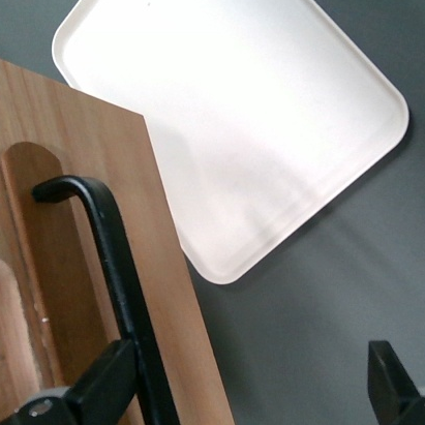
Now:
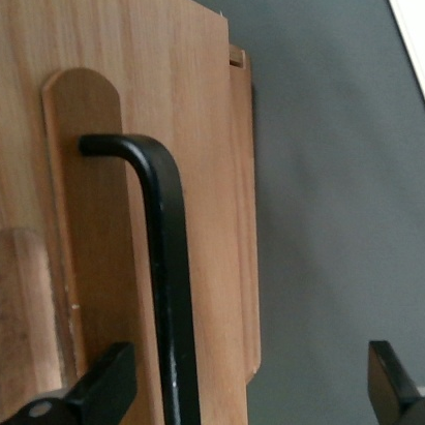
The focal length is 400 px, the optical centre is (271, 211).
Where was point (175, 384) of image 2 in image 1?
moved
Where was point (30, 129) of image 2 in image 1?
moved
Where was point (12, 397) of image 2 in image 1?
moved
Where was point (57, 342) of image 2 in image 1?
moved
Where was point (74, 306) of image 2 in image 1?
moved
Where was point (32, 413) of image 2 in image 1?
on the gripper
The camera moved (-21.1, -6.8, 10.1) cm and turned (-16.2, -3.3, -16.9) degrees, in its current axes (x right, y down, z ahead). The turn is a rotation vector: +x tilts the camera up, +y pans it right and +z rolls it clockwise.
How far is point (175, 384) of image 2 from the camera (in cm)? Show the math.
Same point in image 1: it moved, so can't triangulate
Depth ≈ 13.0 cm
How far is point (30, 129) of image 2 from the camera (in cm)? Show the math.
Same point in image 1: it moved, so can't triangulate
Depth ≈ 12.4 cm
